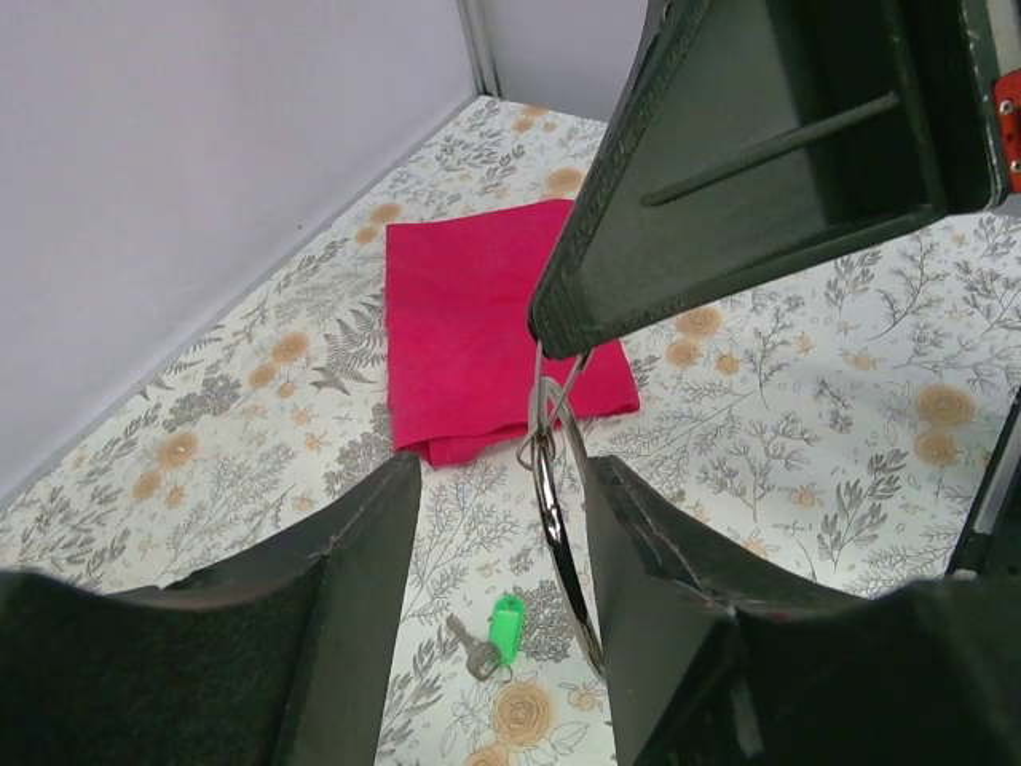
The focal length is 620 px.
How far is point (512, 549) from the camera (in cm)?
47.1
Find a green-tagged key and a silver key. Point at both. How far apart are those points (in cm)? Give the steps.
Green-tagged key: pixel (508, 613), depth: about 44.0 cm
Silver key: pixel (484, 655), depth: about 42.8 cm
Difference across the image: about 2.9 cm
Depth difference = 44.0 - 42.8 = 1.2 cm
Total distance = sqrt(difference across the image^2 + depth difference^2) = sqrt(2.9^2 + 1.2^2) = 3.1 cm
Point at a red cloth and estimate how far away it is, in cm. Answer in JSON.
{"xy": [463, 278], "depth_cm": 62.8}
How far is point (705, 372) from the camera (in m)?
0.531
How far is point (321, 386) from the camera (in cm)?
60.5
